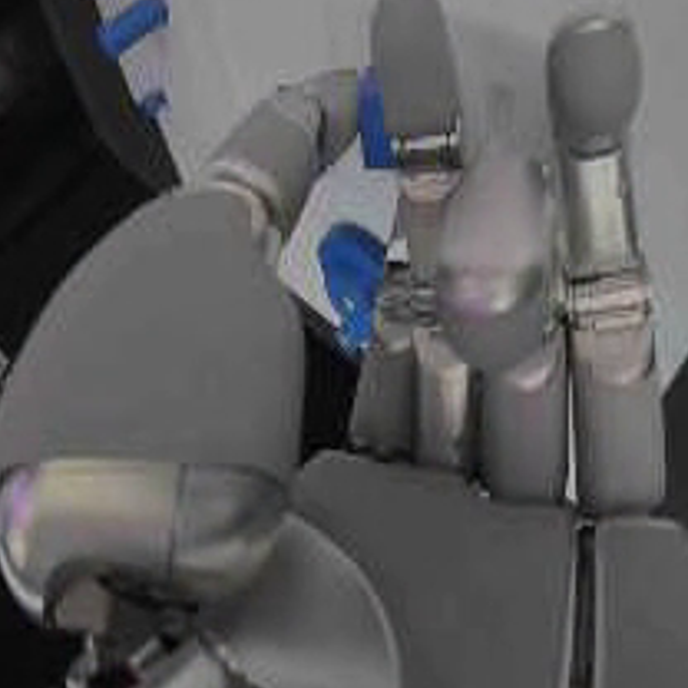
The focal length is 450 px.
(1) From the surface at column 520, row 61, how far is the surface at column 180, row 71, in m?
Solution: 0.200 metres
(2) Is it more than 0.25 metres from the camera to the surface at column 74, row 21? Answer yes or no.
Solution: yes
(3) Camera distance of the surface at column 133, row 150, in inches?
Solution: 19.2 inches
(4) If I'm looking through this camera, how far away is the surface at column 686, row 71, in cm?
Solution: 7.9 centimetres
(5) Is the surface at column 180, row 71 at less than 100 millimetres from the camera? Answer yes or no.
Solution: no
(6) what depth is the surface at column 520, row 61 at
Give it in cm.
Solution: 10.0 centimetres
